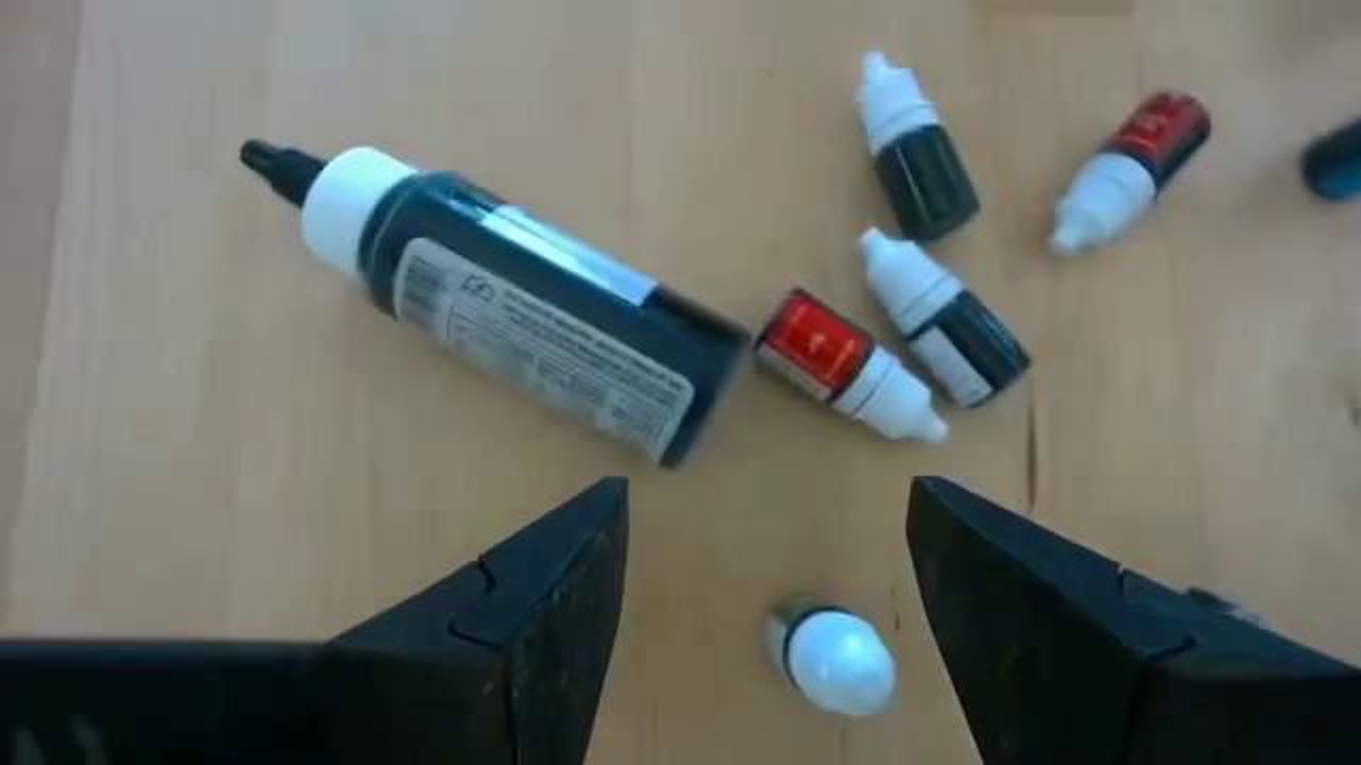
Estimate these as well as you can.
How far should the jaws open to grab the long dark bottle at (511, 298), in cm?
Somewhere near 3.3cm.
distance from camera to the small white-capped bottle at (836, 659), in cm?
Looks like 14.3cm.
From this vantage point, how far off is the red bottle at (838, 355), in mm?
Its depth is about 156mm.
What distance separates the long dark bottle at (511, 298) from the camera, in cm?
The camera is 13.7cm from the long dark bottle at (511, 298).
